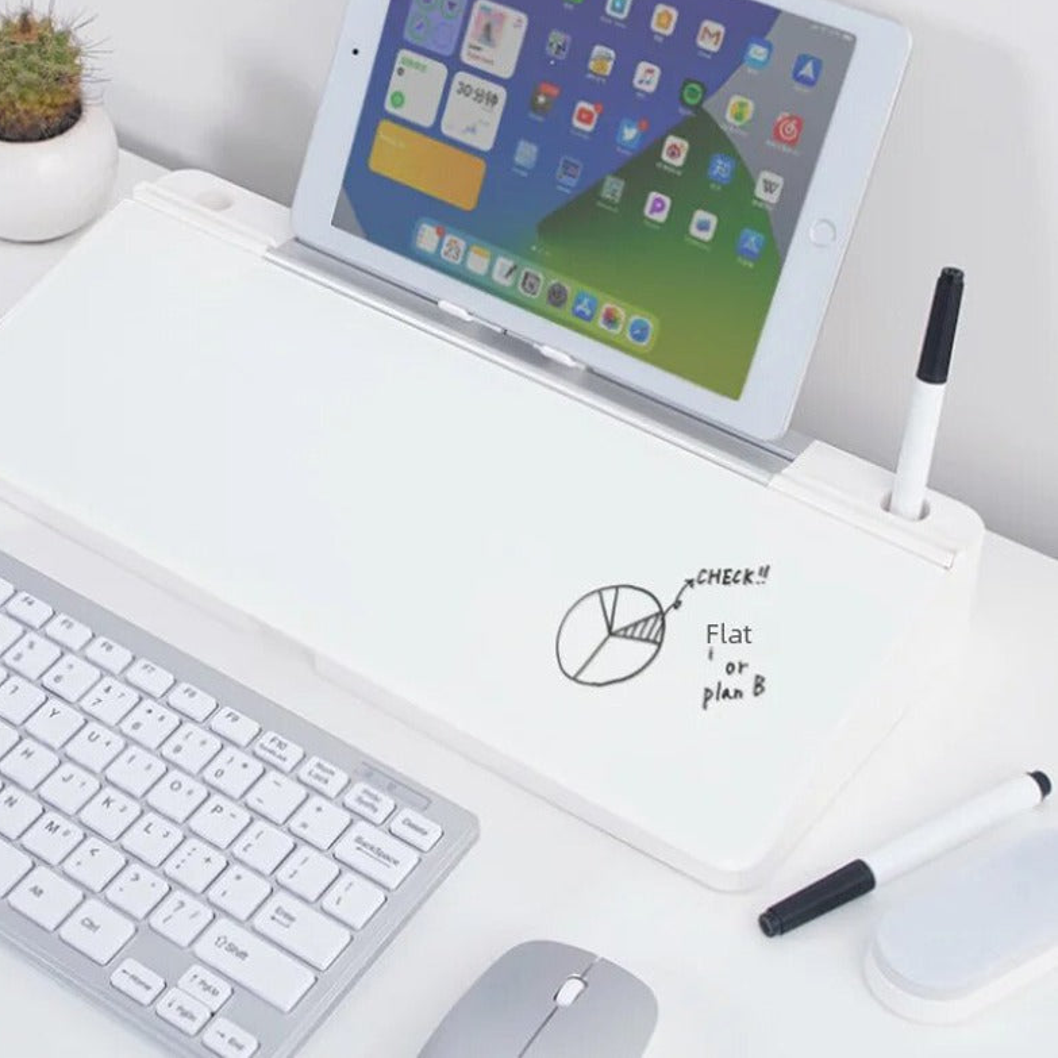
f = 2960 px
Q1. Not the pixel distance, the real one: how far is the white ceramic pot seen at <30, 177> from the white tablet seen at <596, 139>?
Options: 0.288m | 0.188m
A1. 0.288m

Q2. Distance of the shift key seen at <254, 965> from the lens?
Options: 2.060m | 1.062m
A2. 1.062m

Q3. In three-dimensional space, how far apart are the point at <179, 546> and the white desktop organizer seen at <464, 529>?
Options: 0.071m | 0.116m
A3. 0.116m

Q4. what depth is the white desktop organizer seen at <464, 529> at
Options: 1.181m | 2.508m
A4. 1.181m

